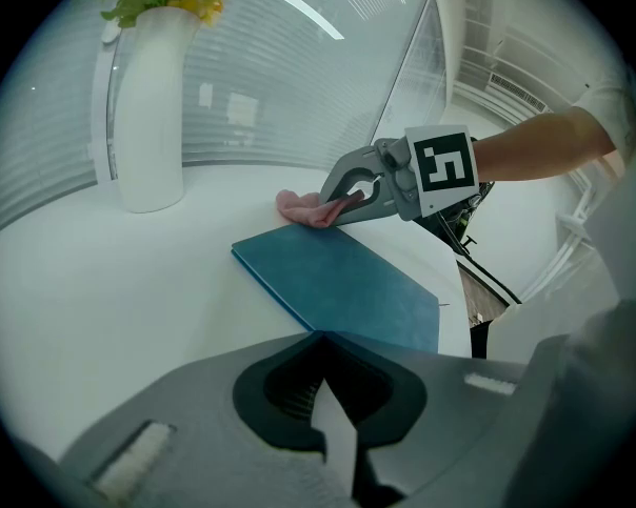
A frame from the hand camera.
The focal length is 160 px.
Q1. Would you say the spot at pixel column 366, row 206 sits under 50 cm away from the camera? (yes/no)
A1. yes

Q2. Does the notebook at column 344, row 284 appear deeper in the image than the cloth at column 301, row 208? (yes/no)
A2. no

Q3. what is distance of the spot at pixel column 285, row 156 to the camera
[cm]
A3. 50.6 cm

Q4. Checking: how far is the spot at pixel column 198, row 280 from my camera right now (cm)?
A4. 12.1 cm

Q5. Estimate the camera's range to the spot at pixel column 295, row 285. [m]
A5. 0.147 m

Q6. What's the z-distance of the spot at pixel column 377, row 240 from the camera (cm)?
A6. 29.0 cm

